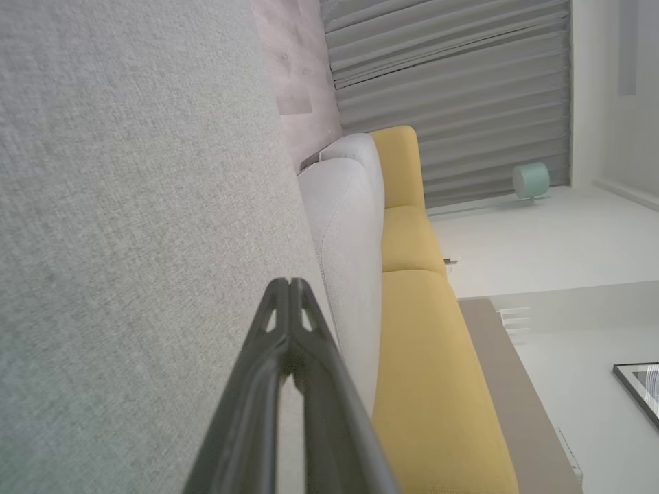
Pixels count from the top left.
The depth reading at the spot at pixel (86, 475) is 0.10m.
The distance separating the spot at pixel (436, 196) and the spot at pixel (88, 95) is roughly 3.78m.
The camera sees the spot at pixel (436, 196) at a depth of 3.68m.
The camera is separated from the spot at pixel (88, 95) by 0.13m.
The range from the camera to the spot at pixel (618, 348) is 1.80m.
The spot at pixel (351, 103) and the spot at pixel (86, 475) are 3.69m apart.
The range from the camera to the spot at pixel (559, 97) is 3.22m.
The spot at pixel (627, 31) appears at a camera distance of 2.83m.
